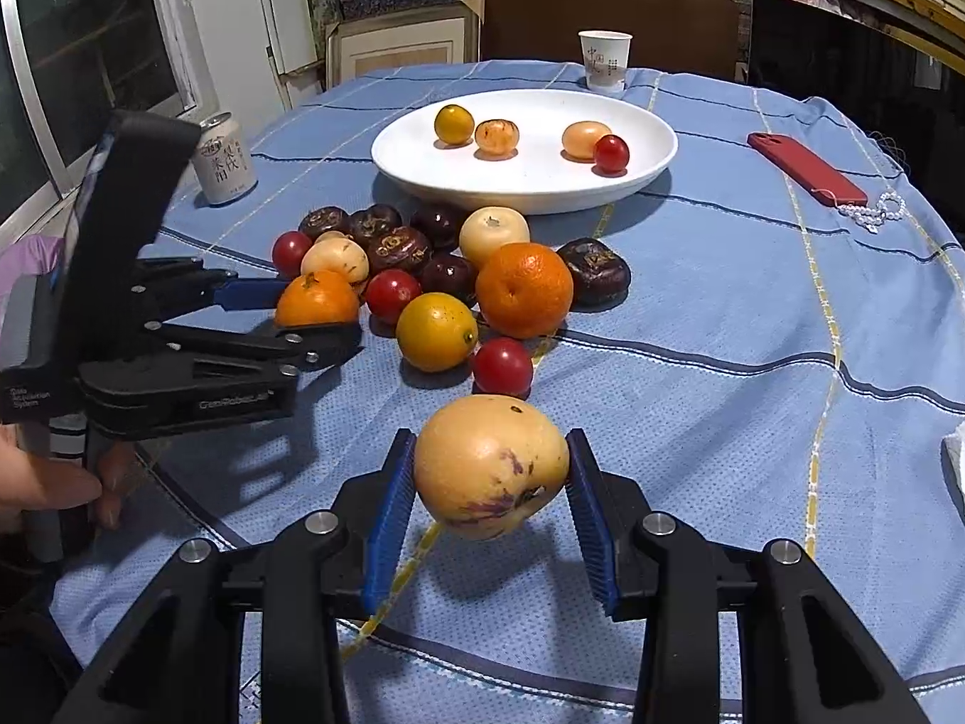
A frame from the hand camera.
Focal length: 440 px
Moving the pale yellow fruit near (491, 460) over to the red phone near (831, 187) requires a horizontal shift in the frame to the right.
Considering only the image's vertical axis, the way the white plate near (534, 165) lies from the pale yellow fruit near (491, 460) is up.
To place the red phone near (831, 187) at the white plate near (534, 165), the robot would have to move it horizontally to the left in the image.
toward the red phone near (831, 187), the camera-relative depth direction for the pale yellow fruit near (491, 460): farther
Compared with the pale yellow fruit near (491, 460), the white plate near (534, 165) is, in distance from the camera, farther.
